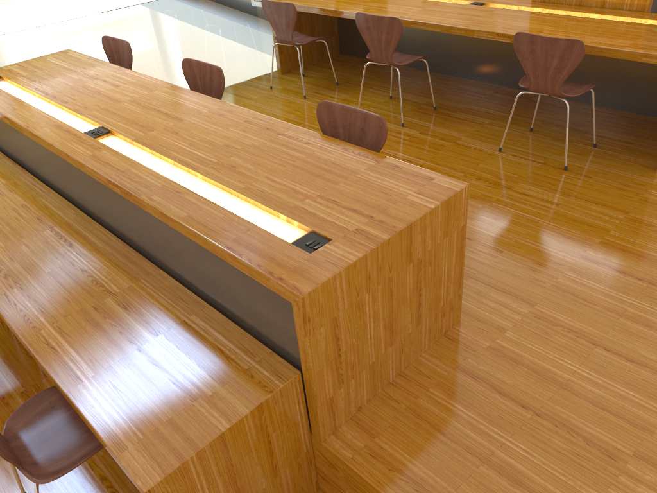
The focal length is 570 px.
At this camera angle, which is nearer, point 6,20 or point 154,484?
point 154,484

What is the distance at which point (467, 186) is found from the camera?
6.17 feet

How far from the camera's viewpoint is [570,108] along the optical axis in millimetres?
3840

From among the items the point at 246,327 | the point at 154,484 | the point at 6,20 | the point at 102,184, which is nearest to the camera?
the point at 154,484

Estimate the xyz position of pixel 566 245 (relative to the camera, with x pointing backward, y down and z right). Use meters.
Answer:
(-2.57, 0.00, 1.08)

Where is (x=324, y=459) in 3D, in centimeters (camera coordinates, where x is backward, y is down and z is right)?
(-186, 69, -1)

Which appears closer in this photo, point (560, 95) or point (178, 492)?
point (178, 492)

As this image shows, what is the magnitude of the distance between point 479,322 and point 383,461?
2.37ft

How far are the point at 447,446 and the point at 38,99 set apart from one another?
274cm

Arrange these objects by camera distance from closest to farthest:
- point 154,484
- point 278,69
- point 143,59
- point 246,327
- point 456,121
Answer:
point 154,484 < point 246,327 < point 456,121 < point 143,59 < point 278,69

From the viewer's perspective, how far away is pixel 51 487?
2.12m

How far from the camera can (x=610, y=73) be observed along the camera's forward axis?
3.68m

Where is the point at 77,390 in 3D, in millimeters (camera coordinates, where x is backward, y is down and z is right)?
(-1690, 428, -746)

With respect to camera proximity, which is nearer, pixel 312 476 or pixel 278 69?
pixel 312 476

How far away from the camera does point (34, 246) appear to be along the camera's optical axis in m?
2.38

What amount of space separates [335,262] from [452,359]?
74 centimetres

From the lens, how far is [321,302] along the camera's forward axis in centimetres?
154

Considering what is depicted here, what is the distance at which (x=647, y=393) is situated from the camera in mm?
1865

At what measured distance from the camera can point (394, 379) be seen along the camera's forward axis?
2.01 metres

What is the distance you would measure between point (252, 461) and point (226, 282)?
1.79 feet

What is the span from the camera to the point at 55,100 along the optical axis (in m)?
2.96

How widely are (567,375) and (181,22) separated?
147 inches

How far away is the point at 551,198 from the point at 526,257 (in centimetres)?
56
